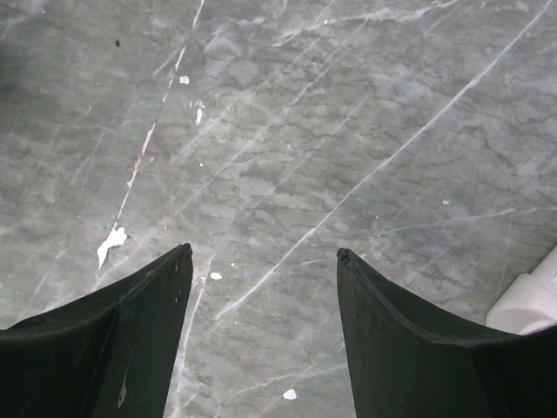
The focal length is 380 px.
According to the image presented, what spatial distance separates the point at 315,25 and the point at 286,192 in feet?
0.377

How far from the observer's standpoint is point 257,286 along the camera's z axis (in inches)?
10.93

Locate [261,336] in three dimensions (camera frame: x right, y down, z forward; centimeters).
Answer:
(-1.3, 9.5, 28.2)

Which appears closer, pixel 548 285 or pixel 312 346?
pixel 548 285

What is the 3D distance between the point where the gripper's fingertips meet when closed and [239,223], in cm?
12.6

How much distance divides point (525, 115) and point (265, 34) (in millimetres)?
185

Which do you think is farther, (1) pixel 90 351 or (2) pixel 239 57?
(2) pixel 239 57

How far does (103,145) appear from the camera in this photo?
274 millimetres

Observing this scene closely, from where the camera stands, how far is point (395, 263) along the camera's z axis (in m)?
0.269

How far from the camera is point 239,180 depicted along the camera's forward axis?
0.886 ft

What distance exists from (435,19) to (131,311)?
0.855 ft

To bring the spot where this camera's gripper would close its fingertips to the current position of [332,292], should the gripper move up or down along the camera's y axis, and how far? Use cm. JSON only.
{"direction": "down", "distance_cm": 4.2}

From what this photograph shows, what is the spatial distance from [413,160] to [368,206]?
44 mm

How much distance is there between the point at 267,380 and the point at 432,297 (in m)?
0.137

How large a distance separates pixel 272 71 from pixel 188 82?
0.197 ft

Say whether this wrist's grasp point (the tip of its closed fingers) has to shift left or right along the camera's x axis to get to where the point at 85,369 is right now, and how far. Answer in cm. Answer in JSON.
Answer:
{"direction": "left", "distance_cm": 2.8}

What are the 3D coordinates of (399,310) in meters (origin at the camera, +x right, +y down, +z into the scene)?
(0.027, 0.023, 0.084)

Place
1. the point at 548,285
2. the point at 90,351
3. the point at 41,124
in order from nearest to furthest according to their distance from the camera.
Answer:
the point at 90,351 < the point at 548,285 < the point at 41,124

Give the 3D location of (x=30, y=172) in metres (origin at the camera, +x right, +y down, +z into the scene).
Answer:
(-0.187, -0.027, 0.280)

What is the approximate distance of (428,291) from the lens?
27.0cm

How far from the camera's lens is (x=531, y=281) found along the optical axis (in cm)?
24.4

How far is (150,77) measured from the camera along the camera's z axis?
0.267 m

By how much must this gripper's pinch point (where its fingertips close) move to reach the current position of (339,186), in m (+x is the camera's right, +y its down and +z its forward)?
(0.049, -0.034, 0.116)

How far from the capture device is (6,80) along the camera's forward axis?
10.79 inches

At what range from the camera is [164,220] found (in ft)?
0.909

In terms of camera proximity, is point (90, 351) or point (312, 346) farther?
point (312, 346)

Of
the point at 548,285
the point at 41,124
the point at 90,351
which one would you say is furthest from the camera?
the point at 41,124
